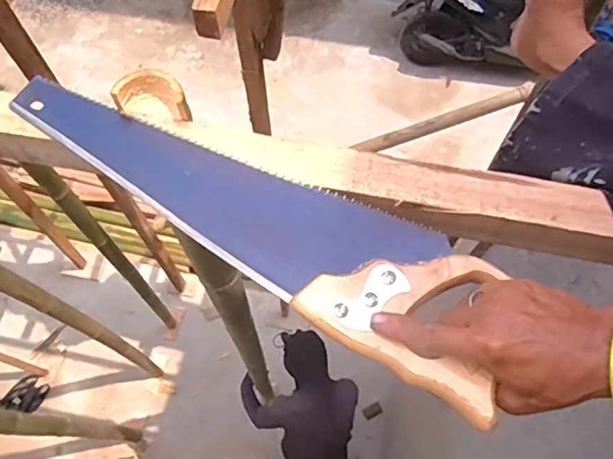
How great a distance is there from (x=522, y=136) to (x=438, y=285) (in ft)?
0.95

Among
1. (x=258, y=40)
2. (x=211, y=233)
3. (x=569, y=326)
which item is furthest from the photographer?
(x=258, y=40)

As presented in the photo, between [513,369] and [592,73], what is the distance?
38.9cm

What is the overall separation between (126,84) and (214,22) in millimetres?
500

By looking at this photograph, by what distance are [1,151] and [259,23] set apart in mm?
967

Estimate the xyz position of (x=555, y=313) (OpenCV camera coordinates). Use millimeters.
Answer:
(172, 58, 403)

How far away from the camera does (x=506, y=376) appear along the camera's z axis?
1.313 ft

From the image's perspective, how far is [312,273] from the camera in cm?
47.2

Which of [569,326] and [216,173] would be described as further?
[216,173]

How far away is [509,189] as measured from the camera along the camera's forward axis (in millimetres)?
535

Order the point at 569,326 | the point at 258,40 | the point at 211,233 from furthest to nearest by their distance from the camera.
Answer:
the point at 258,40, the point at 211,233, the point at 569,326

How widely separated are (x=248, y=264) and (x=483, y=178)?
0.24 meters

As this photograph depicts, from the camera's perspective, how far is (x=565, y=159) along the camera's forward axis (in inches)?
23.72

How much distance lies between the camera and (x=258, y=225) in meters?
0.49

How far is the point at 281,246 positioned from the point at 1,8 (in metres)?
1.58

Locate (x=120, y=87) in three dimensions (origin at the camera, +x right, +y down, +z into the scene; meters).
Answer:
(-0.182, -0.139, 0.537)

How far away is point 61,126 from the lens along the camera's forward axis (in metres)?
0.54

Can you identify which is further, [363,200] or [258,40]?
[258,40]

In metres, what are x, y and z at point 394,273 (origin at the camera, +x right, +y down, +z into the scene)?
(0.070, 0.036, 0.458)

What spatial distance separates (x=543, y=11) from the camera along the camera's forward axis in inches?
26.89

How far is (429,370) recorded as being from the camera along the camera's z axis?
420 mm

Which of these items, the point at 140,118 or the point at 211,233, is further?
the point at 140,118

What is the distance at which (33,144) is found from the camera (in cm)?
55.7
